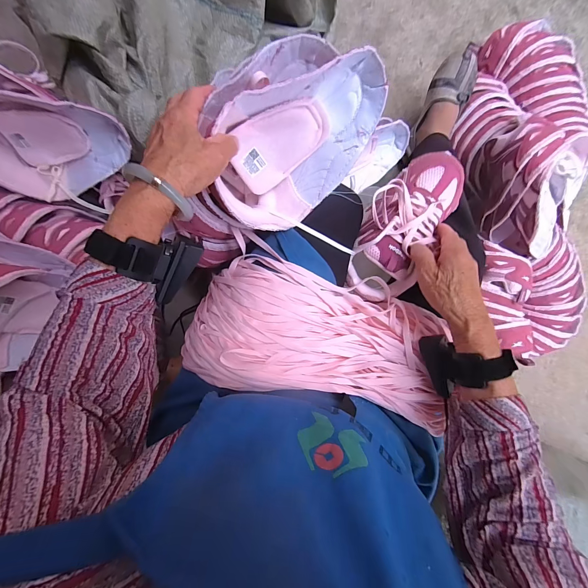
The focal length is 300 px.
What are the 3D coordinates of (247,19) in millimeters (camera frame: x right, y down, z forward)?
(-75, -443, 480)

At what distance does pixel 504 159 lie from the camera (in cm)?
56.8

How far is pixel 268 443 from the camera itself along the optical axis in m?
0.25

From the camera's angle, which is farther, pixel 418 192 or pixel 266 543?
pixel 418 192

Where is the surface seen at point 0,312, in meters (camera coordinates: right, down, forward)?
(-0.384, 0.025, 0.391)

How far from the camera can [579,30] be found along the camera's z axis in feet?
2.50

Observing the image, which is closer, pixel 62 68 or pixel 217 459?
pixel 217 459

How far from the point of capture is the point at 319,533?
19.4 cm

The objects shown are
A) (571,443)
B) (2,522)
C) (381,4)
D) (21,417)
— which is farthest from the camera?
(571,443)

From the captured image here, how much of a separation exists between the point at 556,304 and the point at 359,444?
0.69 m

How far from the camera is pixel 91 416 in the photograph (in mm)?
240

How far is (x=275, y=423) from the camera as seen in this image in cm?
28.1

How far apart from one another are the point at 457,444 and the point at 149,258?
0.36 m

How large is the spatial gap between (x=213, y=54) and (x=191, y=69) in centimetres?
4.8

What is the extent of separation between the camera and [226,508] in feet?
0.62

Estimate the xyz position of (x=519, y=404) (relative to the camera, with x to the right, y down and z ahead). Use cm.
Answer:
(21.8, 10.7, 28.8)

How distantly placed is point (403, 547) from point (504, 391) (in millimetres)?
179

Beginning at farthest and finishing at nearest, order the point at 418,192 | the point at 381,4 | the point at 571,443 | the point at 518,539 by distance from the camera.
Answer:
the point at 571,443, the point at 381,4, the point at 418,192, the point at 518,539

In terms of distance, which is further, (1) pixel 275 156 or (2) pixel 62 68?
(2) pixel 62 68

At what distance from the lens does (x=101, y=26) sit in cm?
40.4

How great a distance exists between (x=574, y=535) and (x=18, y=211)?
107.8cm

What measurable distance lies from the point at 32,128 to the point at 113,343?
0.39 m

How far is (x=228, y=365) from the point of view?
13.79 inches
